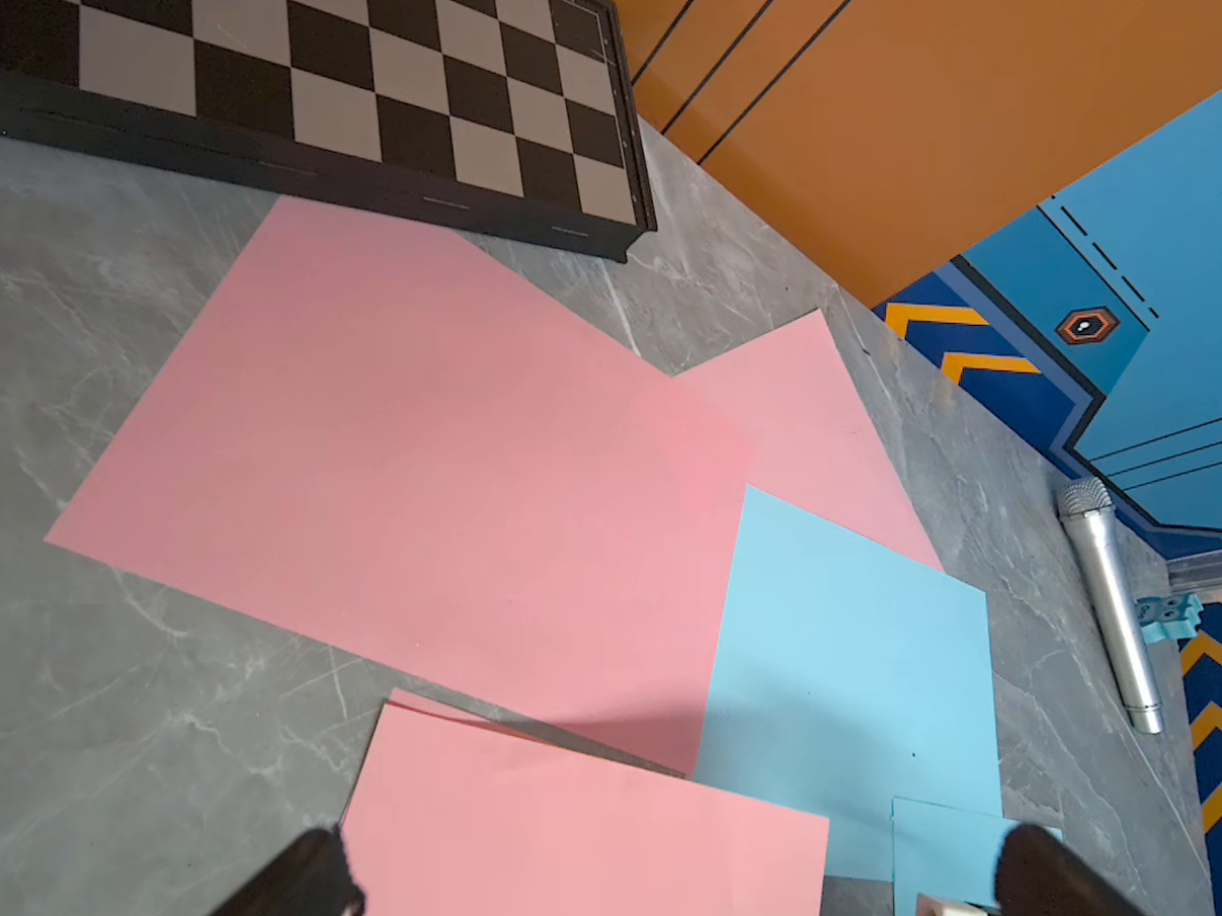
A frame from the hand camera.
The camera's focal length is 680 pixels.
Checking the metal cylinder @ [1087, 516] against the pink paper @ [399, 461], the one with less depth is the pink paper.
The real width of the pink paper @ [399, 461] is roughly twenty-one centimetres.
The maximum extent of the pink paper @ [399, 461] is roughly twenty-nine centimetres.
